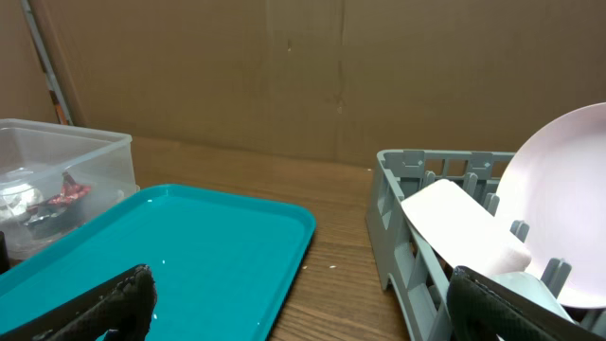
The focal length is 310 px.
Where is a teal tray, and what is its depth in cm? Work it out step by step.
Pixel: (220, 242)
Edge pixels: (33, 257), (297, 267)
Span in pixels = sqrt((297 - 33)^2 + (267 - 257)^2) = 264 px
Real span: about 31.6 cm
Depth = focal length * real span / span in pixels = 310 * 31.6 / 264 = 37.1 cm
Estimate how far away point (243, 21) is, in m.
0.598
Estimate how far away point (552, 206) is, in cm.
30.4
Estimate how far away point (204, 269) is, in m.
0.365
